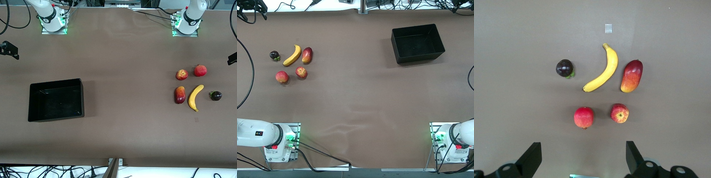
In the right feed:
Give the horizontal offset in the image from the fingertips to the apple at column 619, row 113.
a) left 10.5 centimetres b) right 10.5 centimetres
b
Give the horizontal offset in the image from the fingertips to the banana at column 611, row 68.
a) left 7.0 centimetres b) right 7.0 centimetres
b
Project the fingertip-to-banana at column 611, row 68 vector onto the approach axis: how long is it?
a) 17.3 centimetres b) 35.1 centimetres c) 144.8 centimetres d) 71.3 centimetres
b
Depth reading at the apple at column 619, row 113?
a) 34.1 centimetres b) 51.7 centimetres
b
